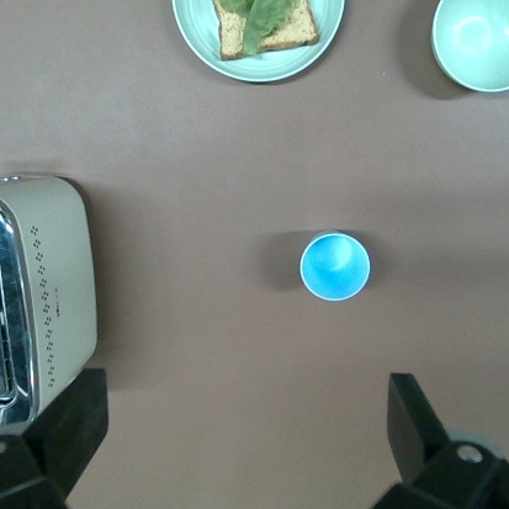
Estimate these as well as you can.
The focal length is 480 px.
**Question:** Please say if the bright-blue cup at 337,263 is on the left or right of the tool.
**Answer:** right

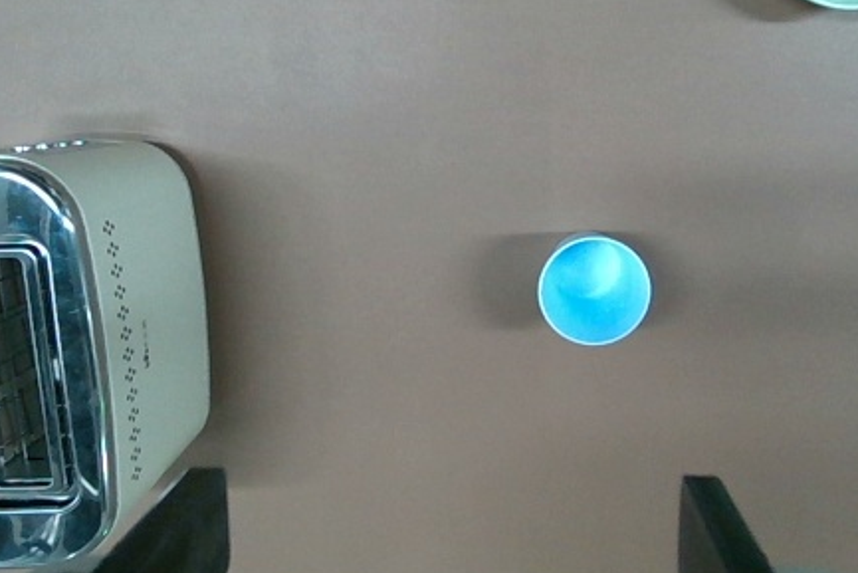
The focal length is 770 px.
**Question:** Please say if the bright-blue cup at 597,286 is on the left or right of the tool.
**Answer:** right

